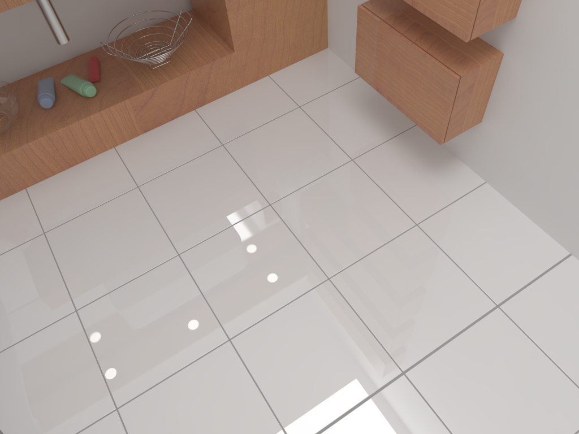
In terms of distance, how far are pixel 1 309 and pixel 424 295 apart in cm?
124

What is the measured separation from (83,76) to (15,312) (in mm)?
876

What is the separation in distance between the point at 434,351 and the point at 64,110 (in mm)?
1425

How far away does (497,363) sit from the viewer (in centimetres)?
129

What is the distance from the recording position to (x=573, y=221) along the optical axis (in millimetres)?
1393

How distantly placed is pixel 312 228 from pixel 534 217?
67 cm

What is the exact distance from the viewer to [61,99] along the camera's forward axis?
5.78ft

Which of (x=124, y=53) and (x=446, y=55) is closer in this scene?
(x=446, y=55)

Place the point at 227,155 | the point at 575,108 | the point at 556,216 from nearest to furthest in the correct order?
the point at 575,108 < the point at 556,216 < the point at 227,155

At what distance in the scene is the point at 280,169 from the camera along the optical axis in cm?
173

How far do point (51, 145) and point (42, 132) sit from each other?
51 mm

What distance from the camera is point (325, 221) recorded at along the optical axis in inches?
62.6

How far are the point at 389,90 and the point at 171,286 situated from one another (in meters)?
0.90

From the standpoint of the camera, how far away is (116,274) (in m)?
1.53

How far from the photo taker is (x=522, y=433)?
119 cm

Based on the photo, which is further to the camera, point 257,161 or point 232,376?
point 257,161

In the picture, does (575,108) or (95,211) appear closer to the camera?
(575,108)

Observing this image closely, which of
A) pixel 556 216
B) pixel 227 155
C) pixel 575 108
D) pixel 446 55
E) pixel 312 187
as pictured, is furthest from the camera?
pixel 227 155

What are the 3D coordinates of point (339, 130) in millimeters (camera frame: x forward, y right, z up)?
(1815, 181, 312)

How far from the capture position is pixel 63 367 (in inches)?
53.9

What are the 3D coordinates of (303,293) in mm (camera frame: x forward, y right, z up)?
(1447, 40, -221)

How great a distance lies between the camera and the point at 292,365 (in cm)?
133

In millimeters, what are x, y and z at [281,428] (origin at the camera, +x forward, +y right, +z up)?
(1237, -19, -522)
